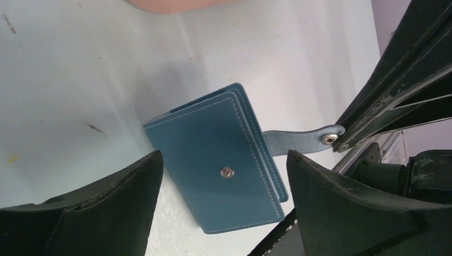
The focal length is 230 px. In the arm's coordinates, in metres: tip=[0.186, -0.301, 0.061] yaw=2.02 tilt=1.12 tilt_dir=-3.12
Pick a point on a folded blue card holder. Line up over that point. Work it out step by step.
Folded blue card holder: at (216, 160)
Spot straight below the gripper: (217, 156)
Offset right in the picture ≈ 0.001 m
Offset up in the picture ≈ -0.004 m
Picture right, in the arm's axes = (cos(yaw), sin(yaw)) = (cos(2.02), sin(2.02)) = (-0.434, 0.901)
Picture up, in the arm's axes = (-sin(yaw), cos(yaw)) = (-0.901, -0.434)
Move = offset right × picture right + offset up × picture up = 0.001 × (-0.434, 0.901) + (-0.004) × (-0.901, -0.434) = (0.003, 0.003) m
Target = tip + move = (0.186, -0.301) + (0.003, 0.003) = (0.189, -0.298) m
Length of the move = √(0.003² + 0.003²) = 0.004 m
Lined up to begin with (within 0.02 m)? 0.004 < 0.02, so yes
